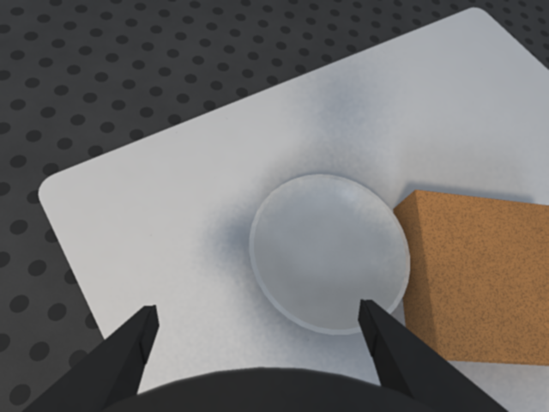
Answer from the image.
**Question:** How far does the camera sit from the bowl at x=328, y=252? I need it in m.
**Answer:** approx. 0.246 m

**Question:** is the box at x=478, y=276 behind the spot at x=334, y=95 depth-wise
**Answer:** no

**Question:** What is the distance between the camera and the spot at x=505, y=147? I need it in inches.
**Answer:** approx. 12.6 in

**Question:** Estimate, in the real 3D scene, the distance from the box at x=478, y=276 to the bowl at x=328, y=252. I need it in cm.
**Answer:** approx. 9.4 cm

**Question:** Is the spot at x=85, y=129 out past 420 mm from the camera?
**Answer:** no

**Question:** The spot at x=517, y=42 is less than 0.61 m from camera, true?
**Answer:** yes

